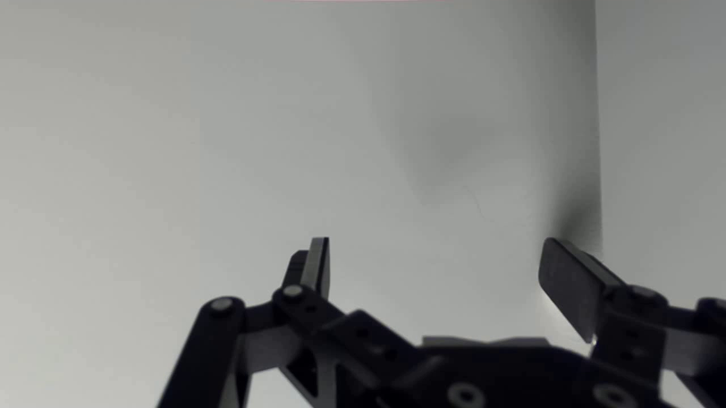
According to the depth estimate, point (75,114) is 0.36 metres from the camera.
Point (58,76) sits 0.37 metres from the camera.
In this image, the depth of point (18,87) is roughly 0.37 metres.
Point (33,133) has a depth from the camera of 0.37 metres.
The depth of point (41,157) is 0.36 metres.
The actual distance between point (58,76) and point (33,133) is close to 0.06 metres.
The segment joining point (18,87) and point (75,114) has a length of 0.06 metres.
